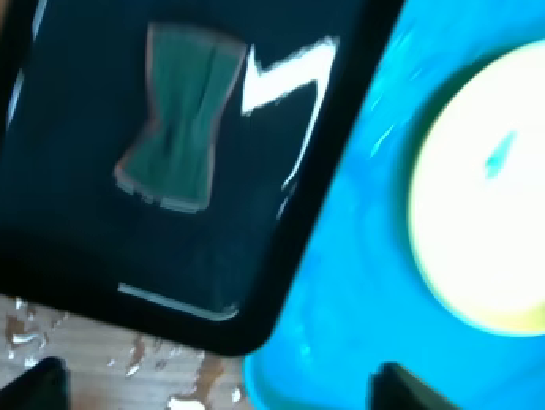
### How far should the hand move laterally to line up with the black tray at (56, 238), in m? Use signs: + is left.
0.096

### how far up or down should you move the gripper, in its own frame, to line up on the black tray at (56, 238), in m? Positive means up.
-0.077

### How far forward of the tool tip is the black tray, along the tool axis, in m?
0.187

